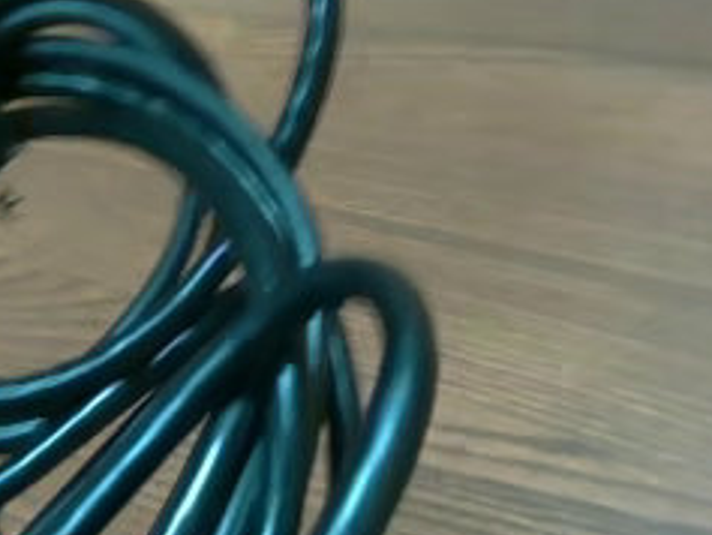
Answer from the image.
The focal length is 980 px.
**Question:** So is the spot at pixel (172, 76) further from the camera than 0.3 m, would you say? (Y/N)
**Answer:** N.

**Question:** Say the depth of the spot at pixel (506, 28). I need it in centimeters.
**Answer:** Somewhere near 58.6 cm.

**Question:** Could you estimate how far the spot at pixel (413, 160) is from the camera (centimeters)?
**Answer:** 52.2 cm from the camera.

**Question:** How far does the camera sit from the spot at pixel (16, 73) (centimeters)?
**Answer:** It's 12.9 cm away.

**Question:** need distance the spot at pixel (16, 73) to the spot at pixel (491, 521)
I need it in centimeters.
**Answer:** Around 26.5 cm, point to point.

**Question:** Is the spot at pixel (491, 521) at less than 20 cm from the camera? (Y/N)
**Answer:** N.

